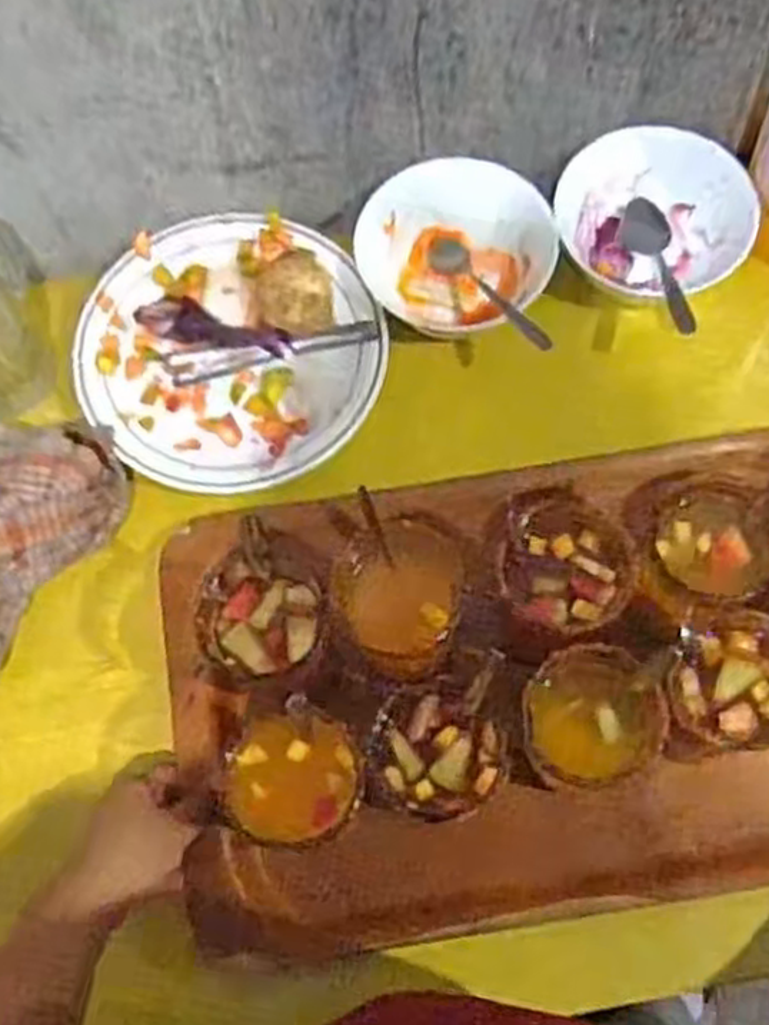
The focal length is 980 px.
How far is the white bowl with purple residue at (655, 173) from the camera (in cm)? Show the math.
Opposite edges: (553, 213), (761, 213)
Physical size ≈ 16.2 cm
Size in pixels = 761 - 553 = 208 px
Distance from the camera = focal length · physical size / size in pixels = 980 · 16.2 / 208 = 76.3 cm
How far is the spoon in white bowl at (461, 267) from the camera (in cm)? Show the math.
Opposite edges: (435, 237), (542, 352)
Physical size ≈ 11.5 cm
Size in pixels = √((542 - 435)² + (352 - 237)²) = 157 px
Distance from the camera = focal length · physical size / size in pixels = 980 · 11.5 / 157 = 71.8 cm
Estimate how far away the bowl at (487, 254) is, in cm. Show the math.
Opposite edges: (351, 248), (559, 248)
Physical size ≈ 15.9 cm
Size in pixels = 559 - 351 = 208 px
Distance from the camera = focal length · physical size / size in pixels = 980 · 15.9 / 208 = 74.9 cm
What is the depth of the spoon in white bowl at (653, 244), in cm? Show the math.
Opposite edges: (644, 197), (681, 335)
Physical size ≈ 10.5 cm
Size in pixels = √((681 - 644)² + (335 - 197)²) = 143 px
Distance from the camera = focal length · physical size / size in pixels = 980 · 10.5 / 143 = 72.0 cm
